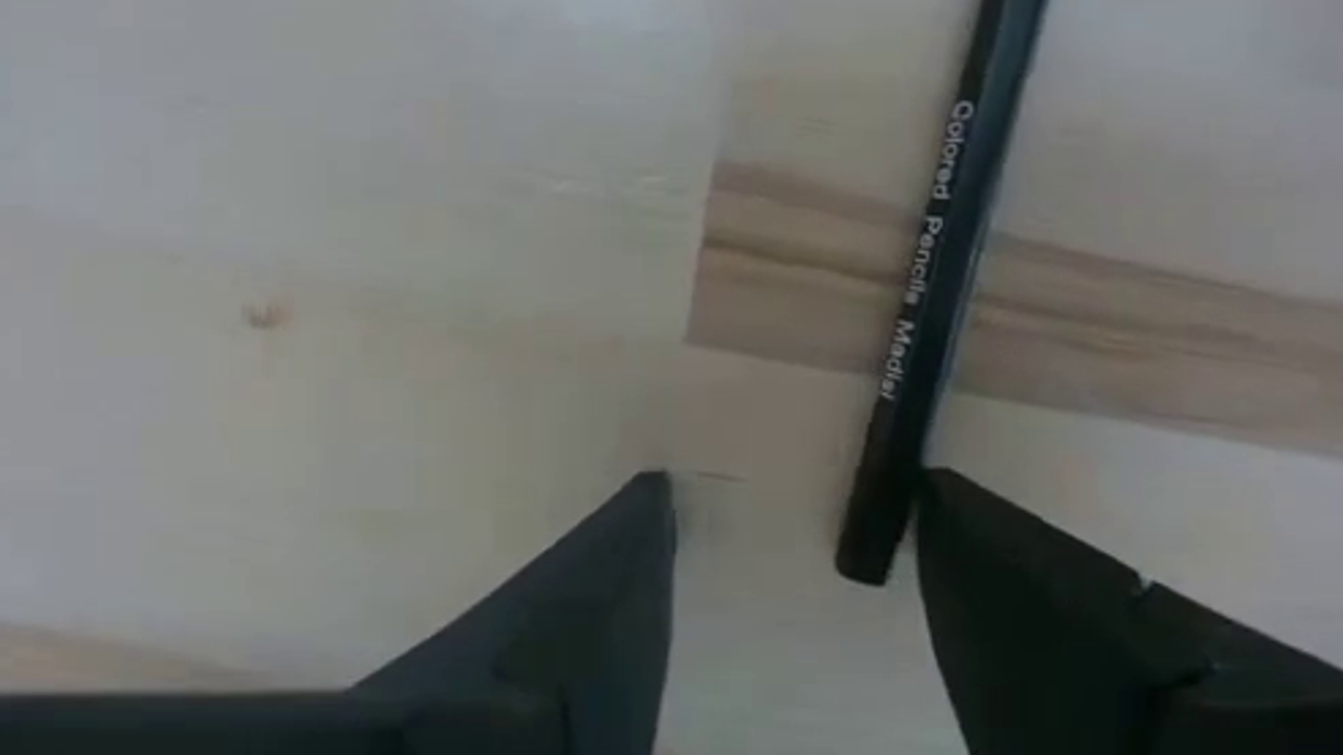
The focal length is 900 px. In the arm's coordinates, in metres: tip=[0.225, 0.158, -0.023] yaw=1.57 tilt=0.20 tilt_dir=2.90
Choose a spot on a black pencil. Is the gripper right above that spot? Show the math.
Black pencil: at (952, 238)
Spot straight below the gripper: (781, 482)
Gap right in the image ≈ 0.019 m
Gap up in the image ≈ 0.031 m
Image right, in the arm's axes = (cos(yaw), sin(yaw)) = (cos(1.57), sin(1.57)) = (0.001, 1.000)
Image up, in the arm's axes = (-sin(yaw), cos(yaw)) = (-1.000, 0.001)
Move = gap right × image right + gap up × image up = 0.019 × (0.001, 1.000) + 0.031 × (-1.000, 0.001) = (-0.031, 0.019) m
Goal = tip + move = (0.225, 0.158) + (-0.031, 0.019) = (0.194, 0.177) m
Length of the move = √((-0.031)² + 0.019²) = 0.036 m
Lined up (within 0.02 m)? 0.036 ≥ 0.02, so no
